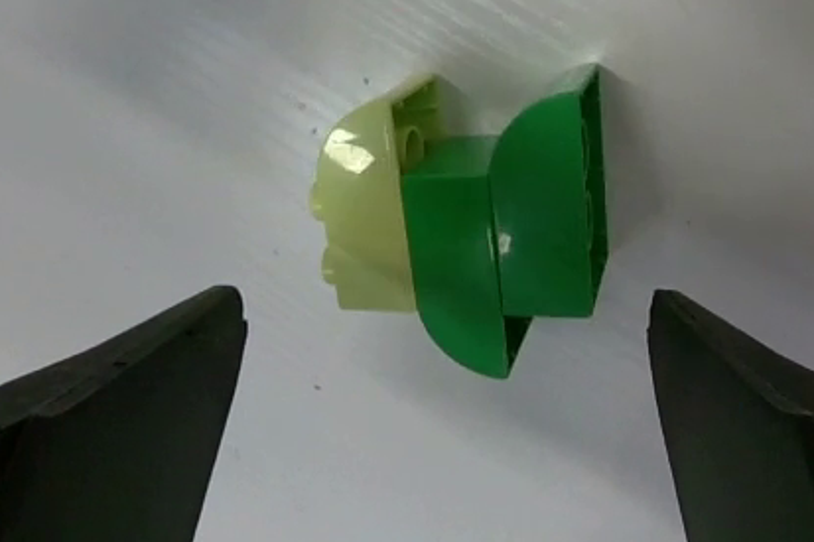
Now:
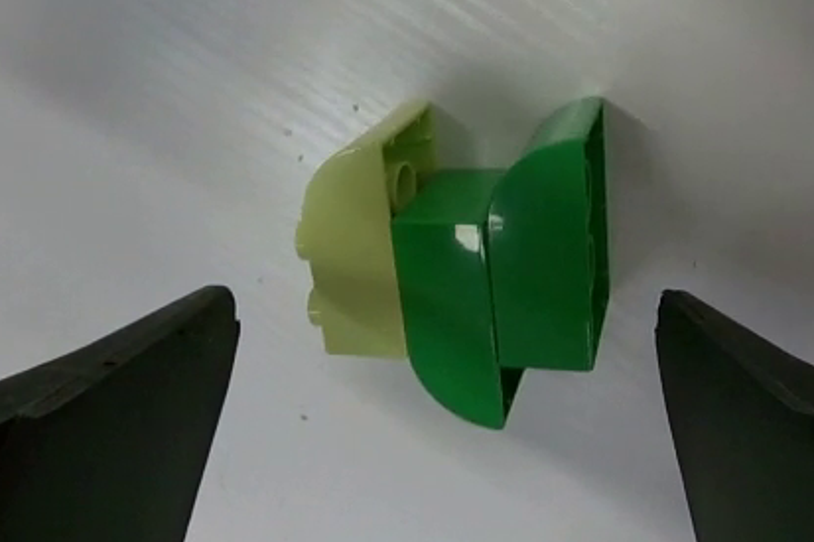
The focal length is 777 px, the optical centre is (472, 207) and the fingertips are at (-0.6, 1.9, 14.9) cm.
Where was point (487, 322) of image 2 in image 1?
[492, 272]
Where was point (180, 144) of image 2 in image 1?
[204, 121]
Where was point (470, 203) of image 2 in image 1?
[474, 161]
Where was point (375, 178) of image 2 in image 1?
[385, 135]
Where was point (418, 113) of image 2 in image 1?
[425, 82]
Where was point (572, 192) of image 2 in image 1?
[569, 146]
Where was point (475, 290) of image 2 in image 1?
[480, 242]
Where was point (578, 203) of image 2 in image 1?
[575, 158]
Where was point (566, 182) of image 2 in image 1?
[563, 135]
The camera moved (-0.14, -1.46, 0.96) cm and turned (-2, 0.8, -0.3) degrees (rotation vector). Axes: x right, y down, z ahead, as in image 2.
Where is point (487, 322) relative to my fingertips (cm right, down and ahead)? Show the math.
In image 1: (492, 272)
Lens distortion: small
With the camera's turn undone = (492, 272) rotated by (2, -0.8, 0.3) degrees = (481, 245)
Parallax in y = 245 - 322 = -77 px
Pixels from centre = 245 - 207 = 38 px
Depth = (focal length × move down - pixels from centre × move ahead) / parallax = (777 × (-1.46) - 38 × 0.96) / (-77) = (-1134.42 - 36.48) / (-77) = -1170.9 / (-77) = 15.2 cm
Right of the camera = (x - centre x) × depth / focal length = (487 - 472) × 15.2 / 777 = 0.3 cm
Down from the camera = (y - centre y) × depth / focal length = (322 - 207) × 15.2 / 777 = 2.2 cm
Offset = (right, down, depth) - fingertips = (0.3, 2.2, 15.2) - (-0.6, 1.9, 14.9) = (0.9, 0.3, 0.3) cm
Between the fingers? yes
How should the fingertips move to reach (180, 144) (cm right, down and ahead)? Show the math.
In image 1: (204, 121)
Lens distortion: small
With the camera's turn undone = (204, 121) rotated by (2, -0.8, 0.3) degrees = (191, 91)
Parallax in y = 91 - 144 = -53 px
Pixels from centre = 91 - 207 = -116 px
Depth = (focal length × move down - pixels from centre × move ahead) / parallax = (777 × (-1.46) - (-116) × 0.96) / (-53) = (-1134.42 - (-111.36)) / (-53) = -1023.06 / (-53) = 19.3 cm
Right of the camera = (x - centre x) × depth / focal length = (180 - 472) × 19.3 / 777 = -7.3 cm
Down from the camera = (y - centre y) × depth / focal length = (144 - 207) × 19.3 / 777 = -1.6 cm
Offset = (right, down, depth) - fingertips = (-7.3, -1.6, 19.3) - (-0.6, 1.9, 14.9) = (-6.7, -3.5, 4.4) cm
Between the fingers? no
